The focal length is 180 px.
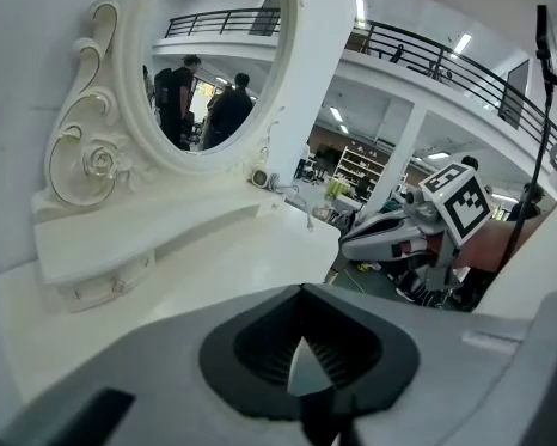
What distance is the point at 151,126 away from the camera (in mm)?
271

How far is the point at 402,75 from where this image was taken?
74.38 inches

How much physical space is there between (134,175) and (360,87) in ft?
12.229

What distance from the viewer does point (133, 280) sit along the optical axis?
0.273 metres

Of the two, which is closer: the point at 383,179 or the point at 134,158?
the point at 134,158

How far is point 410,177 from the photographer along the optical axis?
409.5 centimetres

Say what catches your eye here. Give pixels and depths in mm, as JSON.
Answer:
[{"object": "tabletop", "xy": [219, 255], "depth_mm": 445}]

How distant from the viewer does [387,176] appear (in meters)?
2.554

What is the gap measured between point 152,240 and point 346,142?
4.783 metres

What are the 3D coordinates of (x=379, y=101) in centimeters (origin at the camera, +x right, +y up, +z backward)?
(196.5, 236.8, -273.6)

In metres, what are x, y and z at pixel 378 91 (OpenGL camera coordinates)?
(1.694, 2.234, -2.333)

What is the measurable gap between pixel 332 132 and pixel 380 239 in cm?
478.3

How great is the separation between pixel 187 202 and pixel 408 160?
124.97 inches

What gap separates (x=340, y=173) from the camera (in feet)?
14.464

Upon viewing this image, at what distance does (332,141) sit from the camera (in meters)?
4.232

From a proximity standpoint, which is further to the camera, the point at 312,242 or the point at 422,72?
the point at 422,72

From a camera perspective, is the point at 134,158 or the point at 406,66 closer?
the point at 134,158

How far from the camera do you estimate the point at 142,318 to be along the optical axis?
0.244 m
